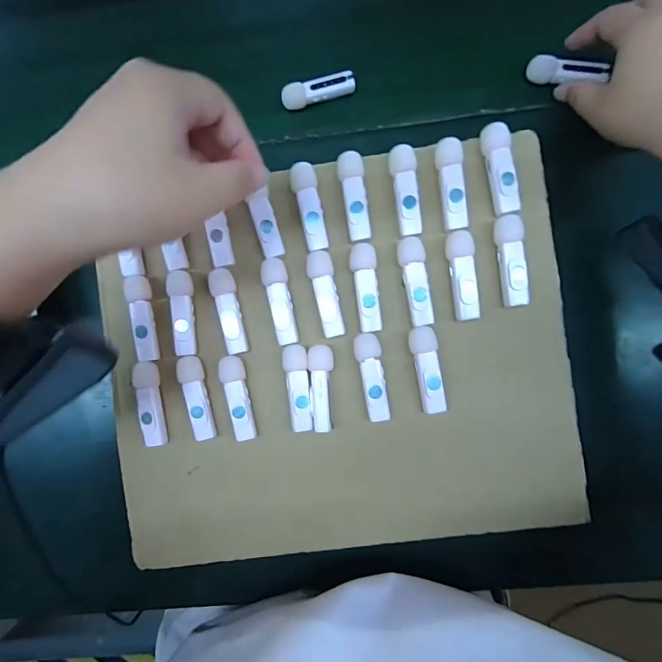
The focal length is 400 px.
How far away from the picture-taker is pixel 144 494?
29.8 cm

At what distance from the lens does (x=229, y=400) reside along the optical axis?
0.968 ft

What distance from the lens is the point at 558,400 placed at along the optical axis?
0.311m

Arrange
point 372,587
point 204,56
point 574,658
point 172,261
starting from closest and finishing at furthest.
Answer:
point 574,658
point 372,587
point 172,261
point 204,56

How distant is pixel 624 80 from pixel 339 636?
412 mm

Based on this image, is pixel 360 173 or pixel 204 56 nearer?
pixel 360 173

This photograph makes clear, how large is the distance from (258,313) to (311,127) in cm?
19.4

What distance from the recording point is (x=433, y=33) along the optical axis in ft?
1.527

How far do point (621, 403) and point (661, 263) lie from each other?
13.6 centimetres

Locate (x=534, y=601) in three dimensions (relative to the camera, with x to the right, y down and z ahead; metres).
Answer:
(0.294, 0.397, 0.587)

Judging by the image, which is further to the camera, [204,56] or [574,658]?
[204,56]

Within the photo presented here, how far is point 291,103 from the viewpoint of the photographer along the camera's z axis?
378 millimetres

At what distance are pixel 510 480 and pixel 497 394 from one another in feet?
0.215

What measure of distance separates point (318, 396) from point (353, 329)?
0.059 meters

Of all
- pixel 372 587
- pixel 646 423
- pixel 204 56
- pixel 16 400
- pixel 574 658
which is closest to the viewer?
pixel 16 400

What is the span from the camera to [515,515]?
305 millimetres

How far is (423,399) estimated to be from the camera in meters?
0.305

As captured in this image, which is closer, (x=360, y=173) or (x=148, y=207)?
(x=148, y=207)

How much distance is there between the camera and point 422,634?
0.243 meters

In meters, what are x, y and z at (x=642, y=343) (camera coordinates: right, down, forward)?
(0.272, 0.014, 0.383)

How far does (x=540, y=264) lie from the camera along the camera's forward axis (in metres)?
0.316

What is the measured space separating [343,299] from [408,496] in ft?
0.525

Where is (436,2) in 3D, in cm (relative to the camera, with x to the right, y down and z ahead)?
(11.3, -36.3, 49.9)
